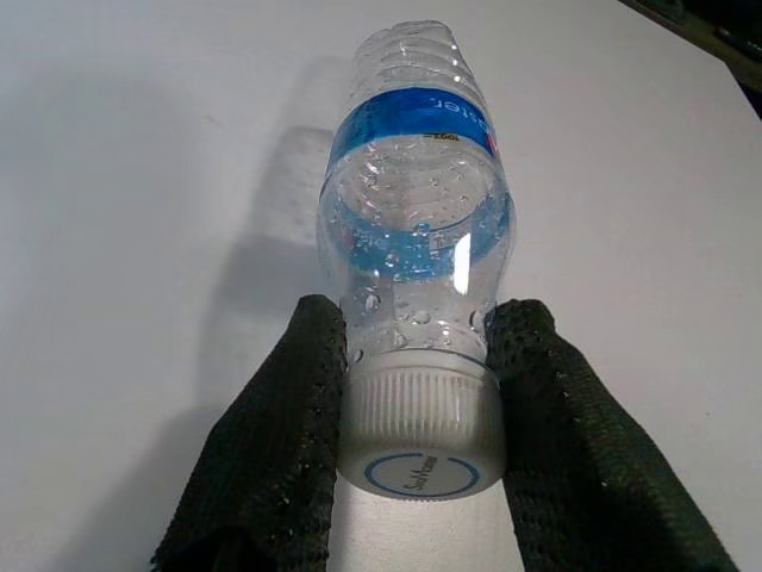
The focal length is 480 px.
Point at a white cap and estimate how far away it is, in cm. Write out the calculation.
Position in the image: (422, 410)
Opposite edges: (342, 421), (503, 428)
Span in the image = sqrt((503 - 342)**2 + (428 - 421)**2) = 161 px
Physical span ~ 2.7 cm
Depth = focal length * physical span / span in the image = 480 * 2.7 / 161 = 8.0 cm
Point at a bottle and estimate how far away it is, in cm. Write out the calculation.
Position in the image: (417, 207)
Opposite edges: (322, 260), (505, 260)
Span in the image = 505 - 322 = 183 px
Physical span ~ 4.4 cm
Depth = focal length * physical span / span in the image = 480 * 4.4 / 183 = 11.5 cm
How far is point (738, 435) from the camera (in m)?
0.194
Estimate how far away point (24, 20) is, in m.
0.174
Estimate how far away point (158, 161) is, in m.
0.164
